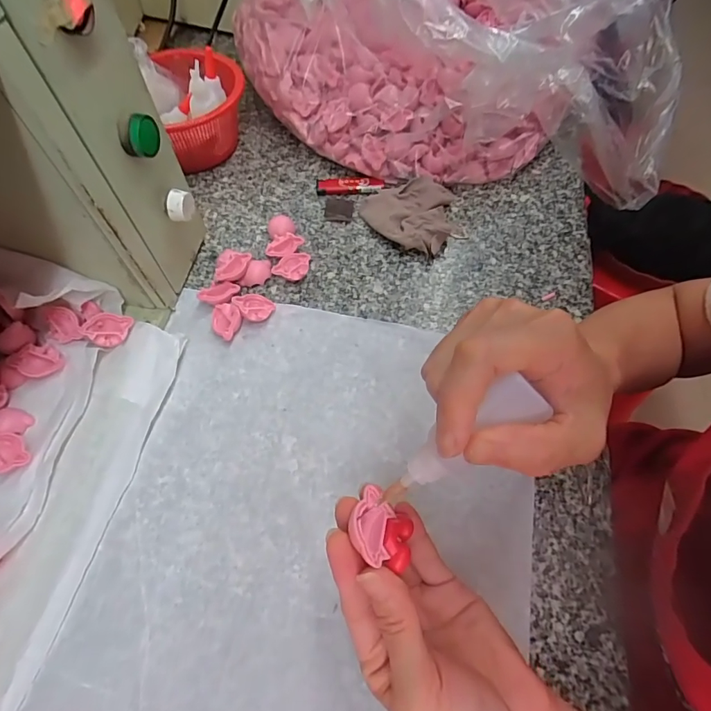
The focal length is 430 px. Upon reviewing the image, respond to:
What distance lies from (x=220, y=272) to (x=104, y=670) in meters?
0.31

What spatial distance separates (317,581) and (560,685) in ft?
0.54

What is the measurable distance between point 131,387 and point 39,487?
0.307ft

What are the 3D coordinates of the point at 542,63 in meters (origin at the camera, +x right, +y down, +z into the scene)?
(0.186, -0.290, 0.430)

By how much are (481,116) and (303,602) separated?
18.13 inches

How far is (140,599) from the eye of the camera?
29.1 centimetres

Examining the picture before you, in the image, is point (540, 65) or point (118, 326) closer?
point (118, 326)

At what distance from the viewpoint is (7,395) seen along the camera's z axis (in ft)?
1.11

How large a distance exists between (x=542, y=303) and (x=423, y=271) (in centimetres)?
11.7

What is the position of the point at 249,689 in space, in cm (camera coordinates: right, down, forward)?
(-6.5, 20.4, 26.4)

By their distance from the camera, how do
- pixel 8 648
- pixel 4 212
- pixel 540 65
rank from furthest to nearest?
pixel 540 65 → pixel 4 212 → pixel 8 648

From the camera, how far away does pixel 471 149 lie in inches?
18.29

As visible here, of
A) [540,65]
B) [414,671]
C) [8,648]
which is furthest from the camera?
[540,65]

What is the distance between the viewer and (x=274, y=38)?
0.46 m

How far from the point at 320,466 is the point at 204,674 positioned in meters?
0.15

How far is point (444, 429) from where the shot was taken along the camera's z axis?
0.563ft

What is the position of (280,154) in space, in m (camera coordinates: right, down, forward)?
(-0.090, -0.241, 0.520)

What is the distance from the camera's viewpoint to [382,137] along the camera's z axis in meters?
0.47

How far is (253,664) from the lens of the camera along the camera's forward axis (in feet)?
0.89

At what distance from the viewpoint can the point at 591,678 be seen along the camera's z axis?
27.0 cm

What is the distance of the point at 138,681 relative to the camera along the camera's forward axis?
0.26m

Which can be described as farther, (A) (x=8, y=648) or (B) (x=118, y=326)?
(B) (x=118, y=326)
